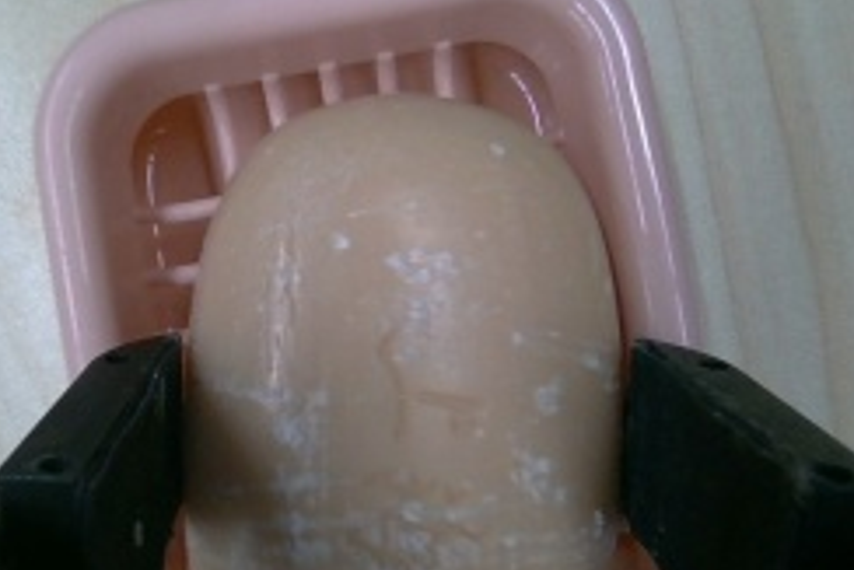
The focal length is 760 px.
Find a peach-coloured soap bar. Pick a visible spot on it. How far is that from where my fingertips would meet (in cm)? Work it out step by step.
Where the fingertips would meet: at (387, 376), depth ~ 11.2 cm
Peach-coloured soap bar: at (404, 470), depth ~ 6.8 cm
Ahead = object depth - fingertip depth = 6.8 - 11.2 = -4.4 cm
Right of the fingertips ~ -0.2 cm
Down from the fingertips ~ 0.6 cm
Straight-line distance = sqrt(ahead**2 + right**2 + down**2) = sqrt((-4.4)**2 + (-0.2)**2 + 0.6**2) = 4.4 cm
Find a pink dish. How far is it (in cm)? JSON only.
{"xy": [484, 22], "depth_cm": 10.5}
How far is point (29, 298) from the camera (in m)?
0.138
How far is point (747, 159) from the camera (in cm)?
13.4
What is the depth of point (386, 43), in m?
0.106
